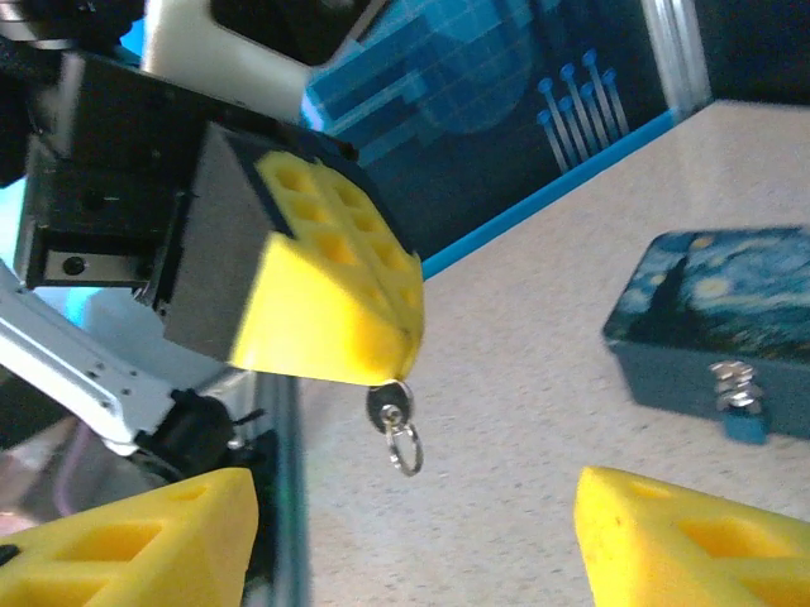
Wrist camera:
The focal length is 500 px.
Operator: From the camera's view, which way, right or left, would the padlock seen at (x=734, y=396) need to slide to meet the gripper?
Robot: left
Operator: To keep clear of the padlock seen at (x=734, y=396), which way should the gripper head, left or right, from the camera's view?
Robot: left
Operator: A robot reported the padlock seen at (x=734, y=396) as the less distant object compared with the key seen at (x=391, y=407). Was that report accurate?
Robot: no
